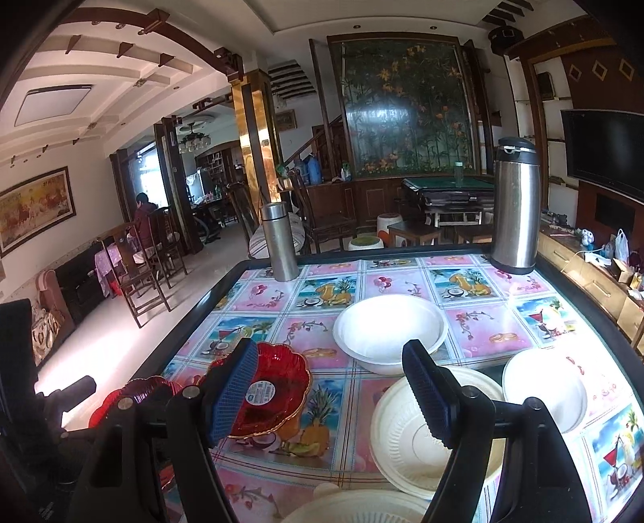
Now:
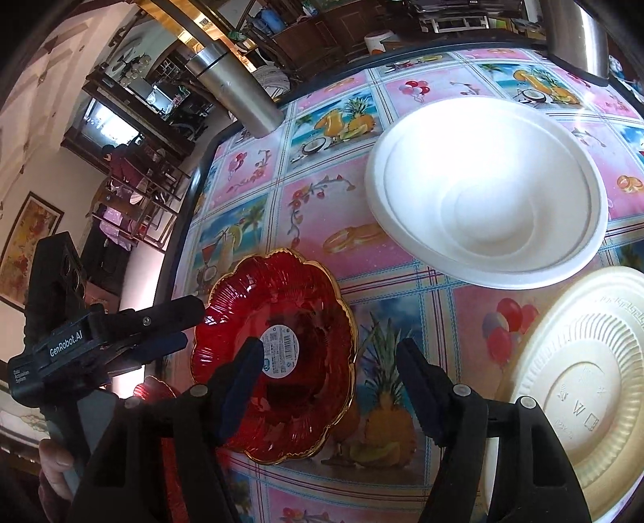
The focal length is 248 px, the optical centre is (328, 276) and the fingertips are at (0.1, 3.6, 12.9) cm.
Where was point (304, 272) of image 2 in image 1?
[291, 357]
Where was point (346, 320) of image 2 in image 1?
[307, 382]
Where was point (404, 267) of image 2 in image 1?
[340, 368]
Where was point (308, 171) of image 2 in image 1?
[304, 315]
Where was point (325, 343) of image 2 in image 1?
[290, 392]
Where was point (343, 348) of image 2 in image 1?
[300, 394]
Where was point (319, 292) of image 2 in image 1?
[295, 369]
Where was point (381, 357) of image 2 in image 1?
[319, 402]
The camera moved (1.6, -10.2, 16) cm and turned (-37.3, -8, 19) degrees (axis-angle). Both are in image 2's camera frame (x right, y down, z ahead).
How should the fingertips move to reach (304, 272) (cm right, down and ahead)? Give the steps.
In image 1: (291, 357)
Lens distortion: too large to triangulate
Depth ~ 17.9 cm
Right of the camera = (x - centre x) * depth / focal length = (304 - 328) * 17.9 / 248 = -1.7 cm
Down from the camera = (y - centre y) * depth / focal length = (272 - 276) * 17.9 / 248 = -0.3 cm
Offset = (right, down, depth) - fingertips = (-1.7, -0.3, 17.9) - (0.1, 3.6, 12.9) = (-1.8, -3.9, 5.0) cm
Between the fingers? no
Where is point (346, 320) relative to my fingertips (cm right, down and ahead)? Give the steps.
In image 1: (307, 382)
Lens distortion: too large to triangulate
Depth ~ 14.5 cm
Right of the camera = (x - centre x) * depth / focal length = (346 - 328) * 14.5 / 248 = 1.1 cm
Down from the camera = (y - centre y) * depth / focal length = (320 - 276) * 14.5 / 248 = 2.6 cm
Offset = (right, down, depth) - fingertips = (1.1, 2.6, 14.5) - (0.1, 3.6, 12.9) = (1.0, -1.0, 1.6) cm
Between the fingers? no
